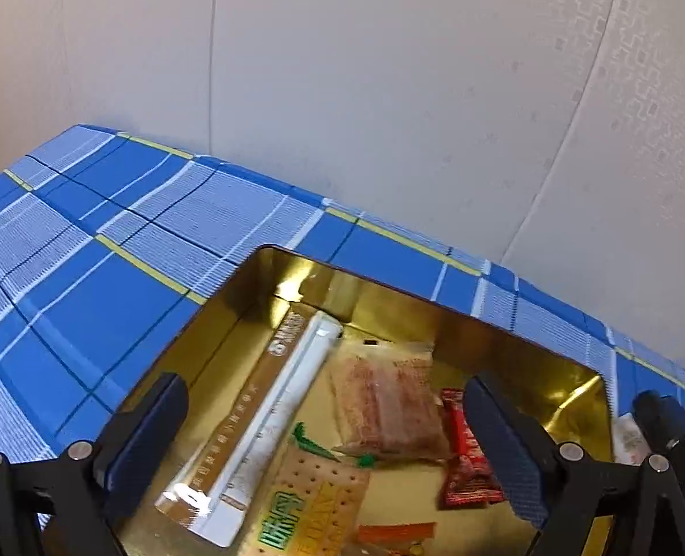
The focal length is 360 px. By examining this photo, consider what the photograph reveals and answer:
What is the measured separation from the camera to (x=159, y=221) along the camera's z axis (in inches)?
12.35

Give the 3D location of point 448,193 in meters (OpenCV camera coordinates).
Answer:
(0.112, -0.088, 0.353)

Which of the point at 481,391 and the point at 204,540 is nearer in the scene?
the point at 481,391

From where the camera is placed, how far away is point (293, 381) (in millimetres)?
215

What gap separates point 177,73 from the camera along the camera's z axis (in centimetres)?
36.8

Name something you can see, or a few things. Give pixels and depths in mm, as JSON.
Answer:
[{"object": "open gold tin", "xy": [530, 379], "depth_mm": 236}, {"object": "long brown-and-white box", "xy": [259, 420], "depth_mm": 192}, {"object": "blue plaid tablecloth", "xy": [56, 310], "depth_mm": 222}, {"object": "red wrapper", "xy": [469, 466], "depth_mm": 184}, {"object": "green-edged cracker packet", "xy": [299, 523], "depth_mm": 150}, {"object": "pale wall", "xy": [386, 73], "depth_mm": 297}]

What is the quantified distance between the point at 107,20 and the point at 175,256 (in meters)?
0.420

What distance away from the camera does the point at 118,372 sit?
0.204 meters

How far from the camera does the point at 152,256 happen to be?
0.927 ft

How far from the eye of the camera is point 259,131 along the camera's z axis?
389 mm

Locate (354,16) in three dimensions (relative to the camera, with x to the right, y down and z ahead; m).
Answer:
(0.015, -0.246, 0.268)

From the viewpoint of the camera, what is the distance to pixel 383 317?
24.9 cm

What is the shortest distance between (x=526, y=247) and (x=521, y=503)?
34.1cm

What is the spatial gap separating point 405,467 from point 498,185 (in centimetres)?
27.4

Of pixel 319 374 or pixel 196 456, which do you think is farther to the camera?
pixel 319 374

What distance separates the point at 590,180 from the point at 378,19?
25.5 centimetres

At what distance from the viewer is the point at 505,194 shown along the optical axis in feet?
1.076

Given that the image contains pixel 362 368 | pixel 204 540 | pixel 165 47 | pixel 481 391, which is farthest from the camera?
pixel 165 47
